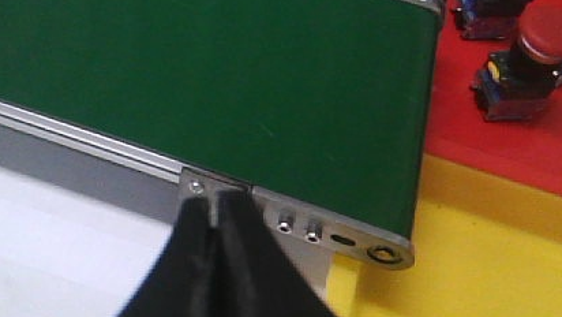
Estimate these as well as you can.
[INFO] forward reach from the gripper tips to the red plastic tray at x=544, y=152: 0.282 m
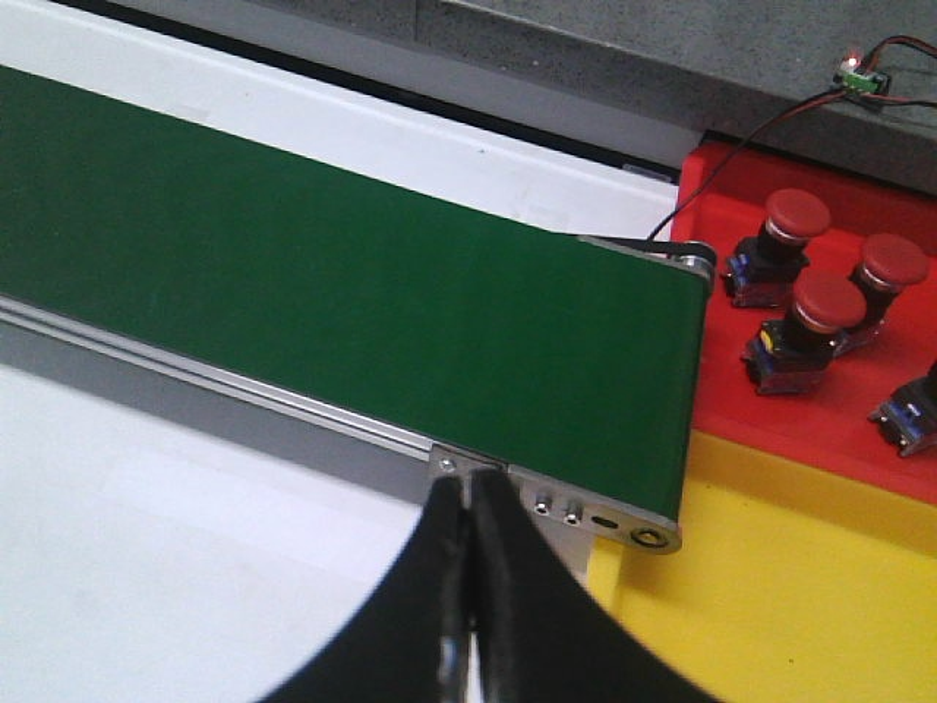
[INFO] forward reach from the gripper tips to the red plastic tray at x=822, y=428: 0.285 m
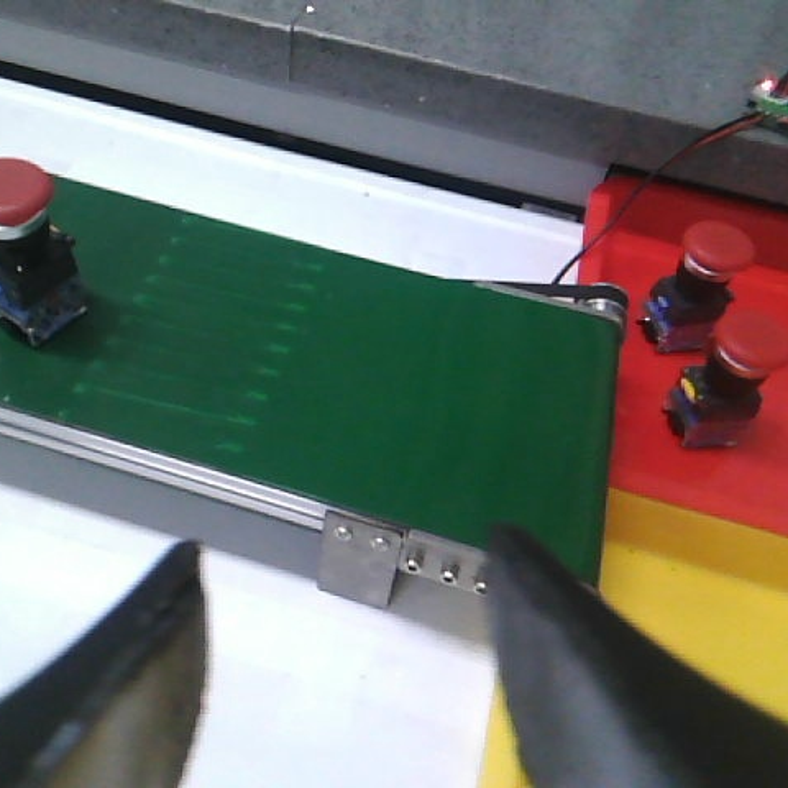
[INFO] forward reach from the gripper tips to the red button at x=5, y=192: 0.229 m
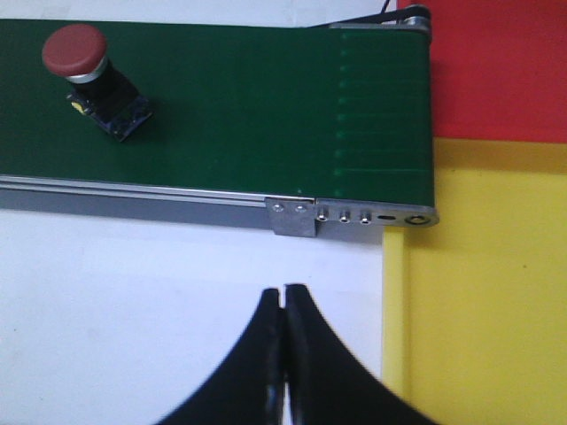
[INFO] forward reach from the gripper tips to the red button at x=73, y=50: 0.171 m
